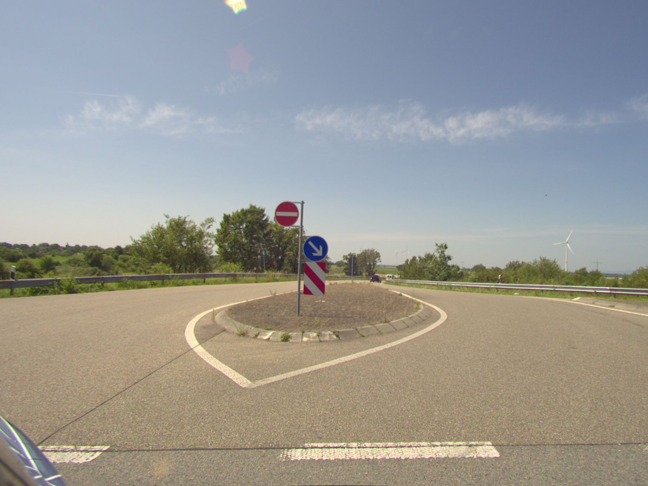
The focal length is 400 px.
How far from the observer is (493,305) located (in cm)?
1324

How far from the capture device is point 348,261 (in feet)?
30.1

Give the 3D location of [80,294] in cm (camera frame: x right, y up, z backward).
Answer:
(-988, -203, -1687)

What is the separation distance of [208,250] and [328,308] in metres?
26.9

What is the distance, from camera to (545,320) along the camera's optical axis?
32.3 ft

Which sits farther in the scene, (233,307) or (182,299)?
(182,299)

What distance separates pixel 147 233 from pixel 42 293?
1645cm

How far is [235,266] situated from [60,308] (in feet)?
94.2

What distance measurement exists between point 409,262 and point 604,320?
54672 millimetres

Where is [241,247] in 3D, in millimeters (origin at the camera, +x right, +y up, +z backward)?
(-8802, -499, -43564)

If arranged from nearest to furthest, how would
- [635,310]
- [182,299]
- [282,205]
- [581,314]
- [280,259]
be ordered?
[282,205] < [581,314] < [635,310] < [182,299] < [280,259]

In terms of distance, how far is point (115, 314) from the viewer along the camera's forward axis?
1049 cm

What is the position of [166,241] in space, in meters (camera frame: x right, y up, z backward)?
(-11.64, 0.15, -30.41)

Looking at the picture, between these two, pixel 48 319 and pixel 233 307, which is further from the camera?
pixel 233 307

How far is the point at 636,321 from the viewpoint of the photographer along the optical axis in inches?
376

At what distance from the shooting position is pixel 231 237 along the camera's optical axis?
43.5 meters

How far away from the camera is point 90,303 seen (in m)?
12.8

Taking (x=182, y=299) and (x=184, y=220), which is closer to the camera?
(x=182, y=299)

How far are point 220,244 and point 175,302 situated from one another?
30.5 meters

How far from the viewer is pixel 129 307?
12214 mm

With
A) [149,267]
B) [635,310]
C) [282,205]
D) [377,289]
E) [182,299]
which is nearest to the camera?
[282,205]

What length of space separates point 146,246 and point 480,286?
81.8ft

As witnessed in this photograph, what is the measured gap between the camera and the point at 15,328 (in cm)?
842
